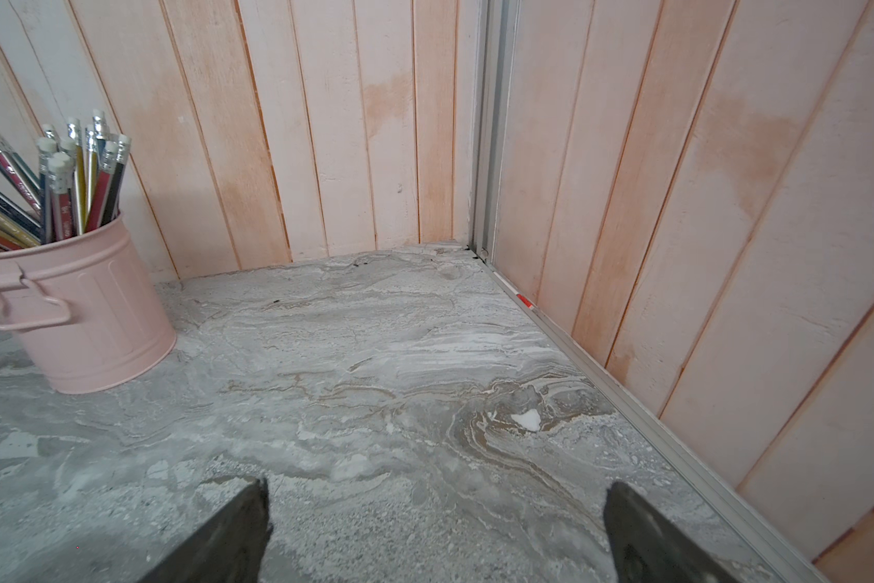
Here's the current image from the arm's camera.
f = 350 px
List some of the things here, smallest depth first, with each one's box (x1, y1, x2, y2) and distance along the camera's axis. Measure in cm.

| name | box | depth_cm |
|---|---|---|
| pencil | [48, 153, 76, 241] | 21.1 |
| pencil | [67, 117, 89, 235] | 22.7 |
| pencil | [83, 127, 99, 207] | 23.7 |
| pencil | [86, 141, 119, 232] | 24.0 |

